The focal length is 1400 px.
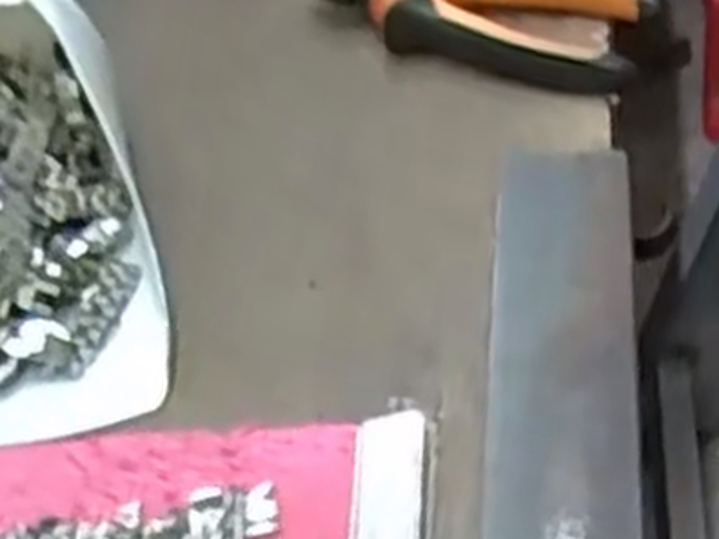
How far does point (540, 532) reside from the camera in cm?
42.6

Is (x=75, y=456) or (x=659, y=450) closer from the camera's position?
(x=75, y=456)

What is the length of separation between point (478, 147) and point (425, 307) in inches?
3.38

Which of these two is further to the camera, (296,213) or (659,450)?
(659,450)

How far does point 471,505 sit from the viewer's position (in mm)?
439

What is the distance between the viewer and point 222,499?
44.3 centimetres

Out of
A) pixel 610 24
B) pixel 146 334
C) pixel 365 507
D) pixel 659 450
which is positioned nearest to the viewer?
pixel 365 507

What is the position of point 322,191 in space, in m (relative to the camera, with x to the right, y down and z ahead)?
(-0.014, -0.030, 0.548)

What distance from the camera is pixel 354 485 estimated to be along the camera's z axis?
442 millimetres

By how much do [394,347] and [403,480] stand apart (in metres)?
0.063

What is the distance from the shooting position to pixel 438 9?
573mm

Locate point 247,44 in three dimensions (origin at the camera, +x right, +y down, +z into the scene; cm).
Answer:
(-4.8, -9.8, 61.5)

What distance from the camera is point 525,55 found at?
0.555 metres

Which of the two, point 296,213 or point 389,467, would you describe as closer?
point 389,467

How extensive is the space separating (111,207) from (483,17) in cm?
17.0

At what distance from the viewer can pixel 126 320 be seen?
0.510 meters

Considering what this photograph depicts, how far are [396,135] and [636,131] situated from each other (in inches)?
35.73

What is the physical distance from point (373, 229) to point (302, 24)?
0.130 meters

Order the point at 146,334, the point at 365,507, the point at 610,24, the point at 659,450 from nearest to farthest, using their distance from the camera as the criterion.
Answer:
the point at 365,507 < the point at 146,334 < the point at 610,24 < the point at 659,450

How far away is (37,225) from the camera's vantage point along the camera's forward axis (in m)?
0.517

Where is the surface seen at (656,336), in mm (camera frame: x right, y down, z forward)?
(234, 53, 1091)

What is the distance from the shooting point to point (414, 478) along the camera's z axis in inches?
17.39
